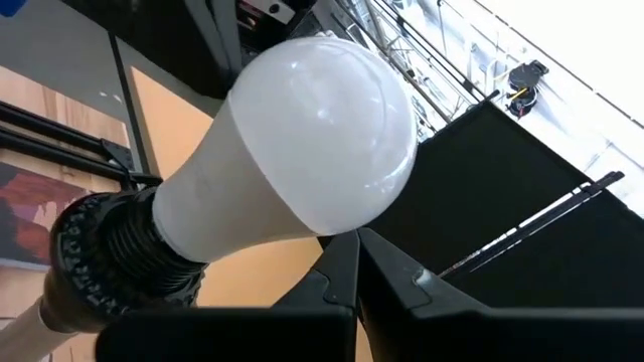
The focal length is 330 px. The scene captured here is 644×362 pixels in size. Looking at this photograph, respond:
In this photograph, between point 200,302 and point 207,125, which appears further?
point 207,125

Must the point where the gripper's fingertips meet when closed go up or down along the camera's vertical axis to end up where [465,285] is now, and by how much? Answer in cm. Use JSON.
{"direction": "down", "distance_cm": 31.3}

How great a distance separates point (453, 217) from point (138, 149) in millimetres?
998

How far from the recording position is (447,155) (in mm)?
1273

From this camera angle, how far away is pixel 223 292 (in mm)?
635

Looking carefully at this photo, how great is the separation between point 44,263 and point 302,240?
30.80 inches

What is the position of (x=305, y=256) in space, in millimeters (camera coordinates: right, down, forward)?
(-60, 244, 1066)

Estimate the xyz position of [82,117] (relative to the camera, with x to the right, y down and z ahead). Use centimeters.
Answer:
(-46.1, -12.4, 61.3)

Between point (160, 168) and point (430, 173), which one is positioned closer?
point (160, 168)

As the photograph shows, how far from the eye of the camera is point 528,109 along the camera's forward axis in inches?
144.90

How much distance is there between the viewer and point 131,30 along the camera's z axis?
0.105 meters

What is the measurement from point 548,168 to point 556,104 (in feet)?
9.734

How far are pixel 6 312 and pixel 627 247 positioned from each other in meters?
1.306

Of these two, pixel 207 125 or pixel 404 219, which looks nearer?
pixel 207 125

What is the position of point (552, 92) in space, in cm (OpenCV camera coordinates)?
(240.1, -94.8, 337.2)

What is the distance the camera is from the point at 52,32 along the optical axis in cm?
211.6

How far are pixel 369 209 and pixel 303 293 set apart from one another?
1.99 inches

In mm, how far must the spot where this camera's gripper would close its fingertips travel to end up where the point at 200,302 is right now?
549

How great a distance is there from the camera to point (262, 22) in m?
0.196

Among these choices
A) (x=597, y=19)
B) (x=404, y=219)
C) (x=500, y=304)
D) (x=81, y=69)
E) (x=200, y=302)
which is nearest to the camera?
(x=200, y=302)

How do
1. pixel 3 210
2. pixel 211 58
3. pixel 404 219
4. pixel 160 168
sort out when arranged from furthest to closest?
pixel 404 219, pixel 160 168, pixel 3 210, pixel 211 58

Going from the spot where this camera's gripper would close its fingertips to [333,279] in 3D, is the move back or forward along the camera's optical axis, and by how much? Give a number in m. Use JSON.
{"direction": "back", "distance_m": 0.041}

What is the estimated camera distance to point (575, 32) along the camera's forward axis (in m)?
2.938

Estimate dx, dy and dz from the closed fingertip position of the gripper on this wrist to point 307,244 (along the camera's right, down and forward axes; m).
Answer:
(-0.068, 0.200, 1.030)

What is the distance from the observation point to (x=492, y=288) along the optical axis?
1.006 meters

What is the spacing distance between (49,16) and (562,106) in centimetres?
451.2

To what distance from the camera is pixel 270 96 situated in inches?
3.84
